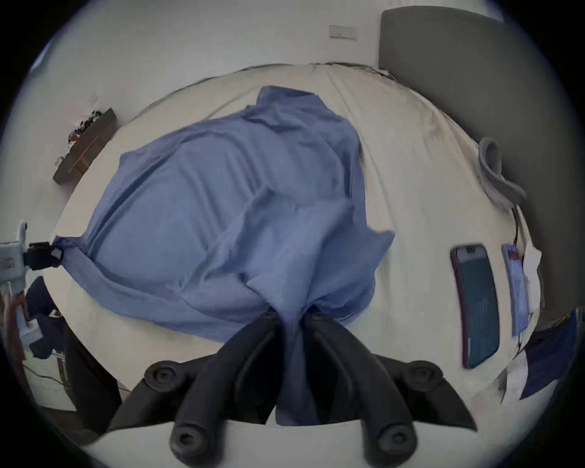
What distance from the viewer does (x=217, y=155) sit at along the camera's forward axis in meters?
0.269

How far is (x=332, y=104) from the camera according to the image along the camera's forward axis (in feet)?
1.151

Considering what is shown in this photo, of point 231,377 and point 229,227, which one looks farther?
point 229,227

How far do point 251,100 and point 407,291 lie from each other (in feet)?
1.897

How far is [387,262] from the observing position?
164mm

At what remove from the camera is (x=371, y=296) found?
14.7cm

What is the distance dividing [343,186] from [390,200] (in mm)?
65

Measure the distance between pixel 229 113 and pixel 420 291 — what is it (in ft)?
1.749

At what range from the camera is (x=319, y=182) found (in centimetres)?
21.4

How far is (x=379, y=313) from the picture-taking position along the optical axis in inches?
5.59

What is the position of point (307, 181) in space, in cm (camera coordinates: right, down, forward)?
(2.0, -6.8, 21.6)

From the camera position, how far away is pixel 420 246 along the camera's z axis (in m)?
0.168

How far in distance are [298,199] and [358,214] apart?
0.072 m

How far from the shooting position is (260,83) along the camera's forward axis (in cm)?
51.1

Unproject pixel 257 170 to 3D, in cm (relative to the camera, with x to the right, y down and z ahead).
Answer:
(-5.0, -9.2, 23.6)

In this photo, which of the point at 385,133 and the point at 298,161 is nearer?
the point at 298,161

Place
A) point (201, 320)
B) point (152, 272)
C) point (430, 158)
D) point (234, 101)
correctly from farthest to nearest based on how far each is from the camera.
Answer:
1. point (234, 101)
2. point (430, 158)
3. point (152, 272)
4. point (201, 320)

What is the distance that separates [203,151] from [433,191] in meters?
0.403

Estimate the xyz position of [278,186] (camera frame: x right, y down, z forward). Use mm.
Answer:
(-18, -62, 217)

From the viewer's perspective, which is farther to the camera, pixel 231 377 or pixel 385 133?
pixel 385 133

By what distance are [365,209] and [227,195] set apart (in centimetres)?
18.0

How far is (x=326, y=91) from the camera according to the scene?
40.7 centimetres

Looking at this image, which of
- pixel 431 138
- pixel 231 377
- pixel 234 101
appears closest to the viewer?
pixel 231 377
